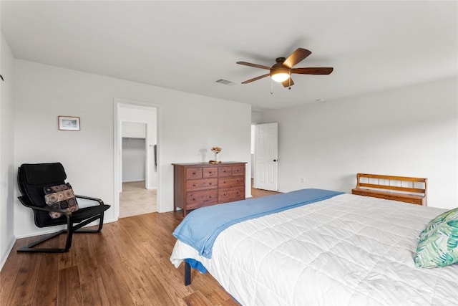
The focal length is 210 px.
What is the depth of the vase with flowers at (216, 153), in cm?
485.9
